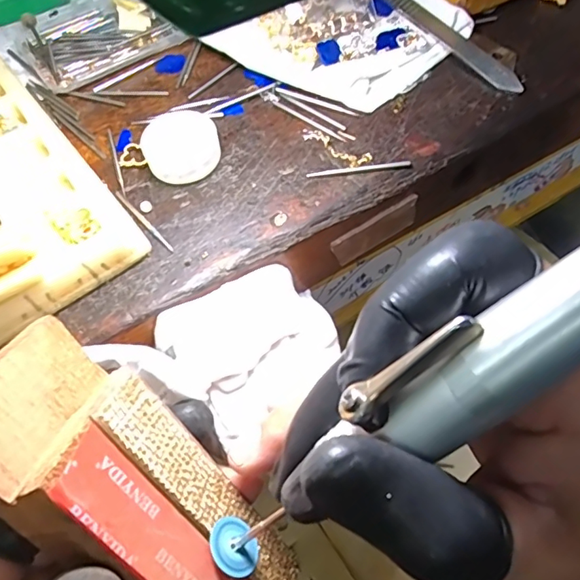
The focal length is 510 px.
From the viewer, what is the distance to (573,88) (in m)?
0.23

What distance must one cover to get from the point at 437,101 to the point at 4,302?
7.83 inches

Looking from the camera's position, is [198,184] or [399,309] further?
[198,184]

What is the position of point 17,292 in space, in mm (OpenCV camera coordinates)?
(-95, 1, 176)

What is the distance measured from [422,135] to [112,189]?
0.14 m

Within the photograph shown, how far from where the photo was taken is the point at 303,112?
9.30 inches

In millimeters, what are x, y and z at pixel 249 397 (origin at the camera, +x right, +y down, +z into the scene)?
(-15, 40, 187)

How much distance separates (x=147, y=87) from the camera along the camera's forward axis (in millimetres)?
254

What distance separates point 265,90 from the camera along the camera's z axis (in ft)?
0.80

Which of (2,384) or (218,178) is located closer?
(2,384)

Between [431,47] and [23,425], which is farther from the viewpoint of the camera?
[431,47]

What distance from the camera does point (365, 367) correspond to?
119mm

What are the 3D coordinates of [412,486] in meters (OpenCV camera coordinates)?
(0.026, 0.042, 0.108)

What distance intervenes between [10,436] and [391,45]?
0.756 ft

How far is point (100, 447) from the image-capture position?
0.14 meters

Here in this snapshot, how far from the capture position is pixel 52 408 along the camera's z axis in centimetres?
14.3

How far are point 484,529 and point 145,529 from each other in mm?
87

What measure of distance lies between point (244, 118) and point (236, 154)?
0.073ft

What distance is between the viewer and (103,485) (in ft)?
0.43

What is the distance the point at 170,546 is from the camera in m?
0.14

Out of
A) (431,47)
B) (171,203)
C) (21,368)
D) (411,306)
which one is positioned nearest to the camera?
(411,306)

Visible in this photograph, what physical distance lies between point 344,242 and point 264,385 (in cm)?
7.3

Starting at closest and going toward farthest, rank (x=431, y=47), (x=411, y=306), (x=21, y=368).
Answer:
(x=411, y=306) → (x=21, y=368) → (x=431, y=47)
